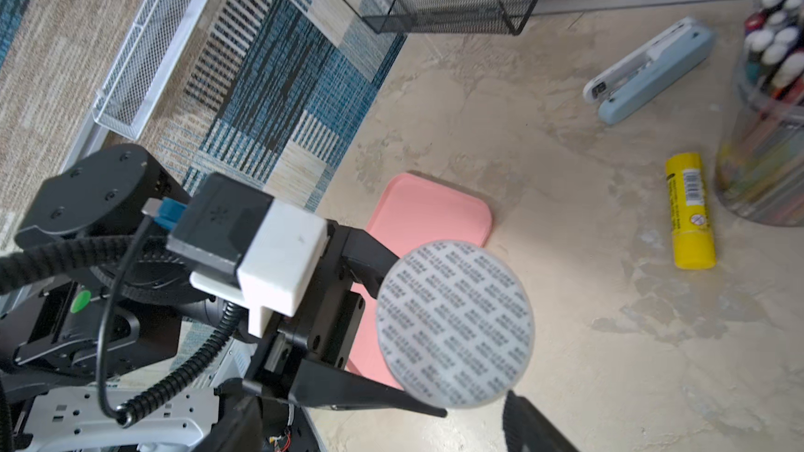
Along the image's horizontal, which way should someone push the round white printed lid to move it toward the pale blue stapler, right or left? right
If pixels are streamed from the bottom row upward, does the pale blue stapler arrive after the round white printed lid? yes
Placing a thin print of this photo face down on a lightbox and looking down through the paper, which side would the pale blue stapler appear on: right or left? left
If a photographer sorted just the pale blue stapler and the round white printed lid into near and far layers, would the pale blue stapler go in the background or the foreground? the background
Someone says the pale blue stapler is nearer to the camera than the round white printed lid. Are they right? no
